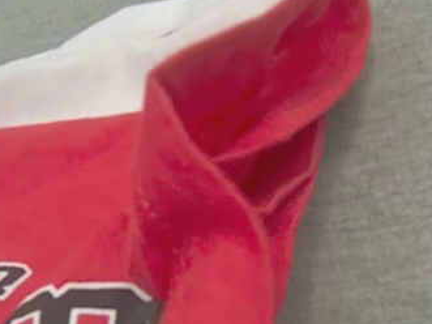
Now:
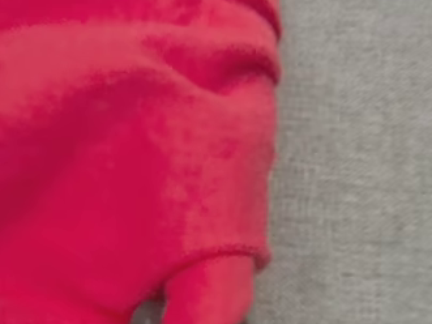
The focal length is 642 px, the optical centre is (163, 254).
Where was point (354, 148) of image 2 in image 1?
out of view
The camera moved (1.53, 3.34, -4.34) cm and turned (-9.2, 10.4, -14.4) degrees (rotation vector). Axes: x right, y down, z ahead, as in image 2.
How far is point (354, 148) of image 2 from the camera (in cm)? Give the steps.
Same point in image 1: out of view, so can't triangulate
Depth ≈ 13.7 cm
